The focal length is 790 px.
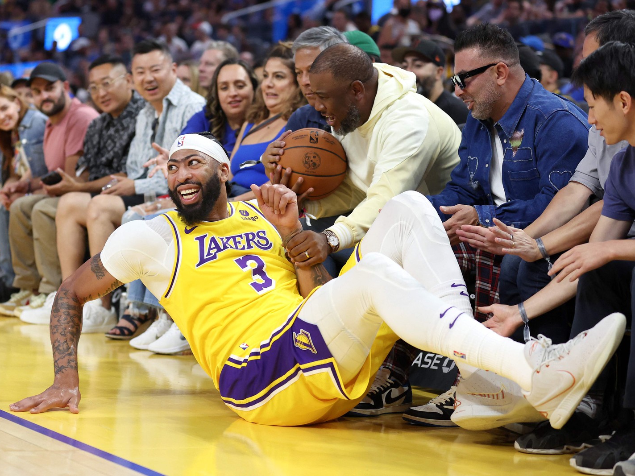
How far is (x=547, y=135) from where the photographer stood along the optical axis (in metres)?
3.41

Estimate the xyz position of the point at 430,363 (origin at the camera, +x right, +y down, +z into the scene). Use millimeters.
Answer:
(547, 609, 3837)

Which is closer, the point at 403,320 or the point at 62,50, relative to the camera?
the point at 403,320

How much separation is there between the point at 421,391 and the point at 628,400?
5.03 ft

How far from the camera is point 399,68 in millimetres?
4281

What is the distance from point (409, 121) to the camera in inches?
154

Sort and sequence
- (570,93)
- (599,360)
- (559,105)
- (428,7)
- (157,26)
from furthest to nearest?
1. (157,26)
2. (428,7)
3. (570,93)
4. (559,105)
5. (599,360)

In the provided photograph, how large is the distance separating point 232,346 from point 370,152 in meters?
1.37

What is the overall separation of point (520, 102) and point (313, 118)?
1354 mm

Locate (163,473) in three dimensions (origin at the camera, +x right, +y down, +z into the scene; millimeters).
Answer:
(-481, 737, 2467)

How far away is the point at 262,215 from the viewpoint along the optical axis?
3568 millimetres

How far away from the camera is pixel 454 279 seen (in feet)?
9.21

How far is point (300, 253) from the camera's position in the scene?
339 centimetres

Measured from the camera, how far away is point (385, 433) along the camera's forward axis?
310 cm

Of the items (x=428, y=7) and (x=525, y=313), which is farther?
(x=428, y=7)

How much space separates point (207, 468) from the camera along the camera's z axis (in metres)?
2.54

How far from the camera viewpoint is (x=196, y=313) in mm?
3219

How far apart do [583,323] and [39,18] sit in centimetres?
1845

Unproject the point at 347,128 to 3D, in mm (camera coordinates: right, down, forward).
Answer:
(151, -554, 4013)

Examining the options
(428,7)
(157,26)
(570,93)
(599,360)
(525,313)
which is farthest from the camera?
(157,26)

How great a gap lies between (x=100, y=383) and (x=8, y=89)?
3.95 m

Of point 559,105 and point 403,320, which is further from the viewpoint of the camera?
point 559,105

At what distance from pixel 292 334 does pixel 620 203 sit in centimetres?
128
